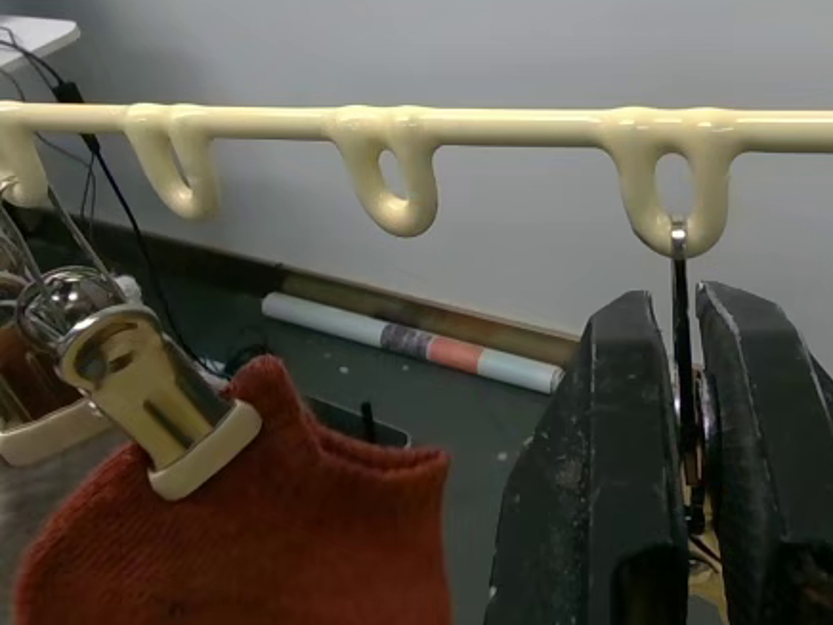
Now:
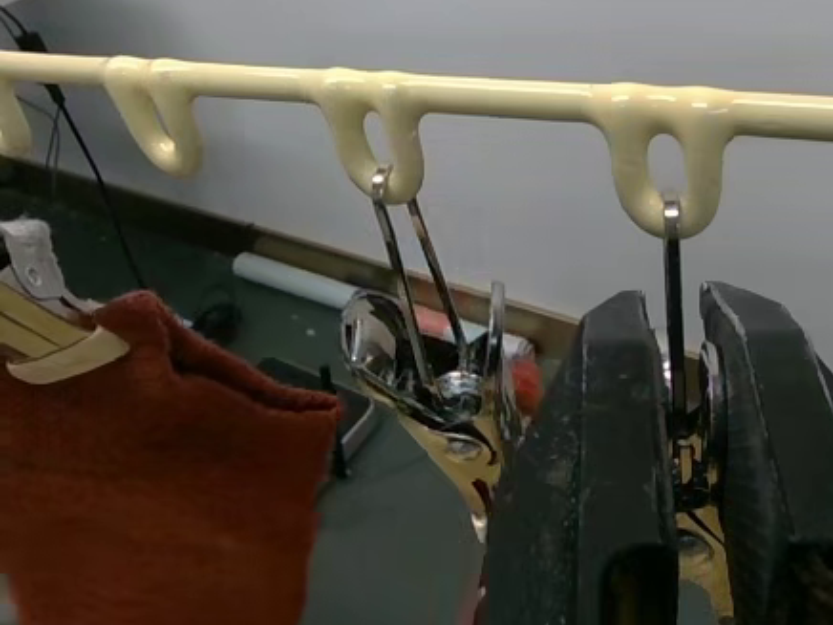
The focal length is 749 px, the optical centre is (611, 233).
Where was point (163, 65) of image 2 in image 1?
moved
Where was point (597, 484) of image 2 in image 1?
on the gripper
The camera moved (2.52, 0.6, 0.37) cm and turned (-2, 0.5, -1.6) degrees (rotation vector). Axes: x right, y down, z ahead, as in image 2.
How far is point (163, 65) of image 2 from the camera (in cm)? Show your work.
In image 1: it moved, so can't triangulate
Depth ≈ 13.8 cm
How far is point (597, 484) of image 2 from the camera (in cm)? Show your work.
In image 1: it moves with the camera, so can't triangulate
Depth ≈ 6.3 cm
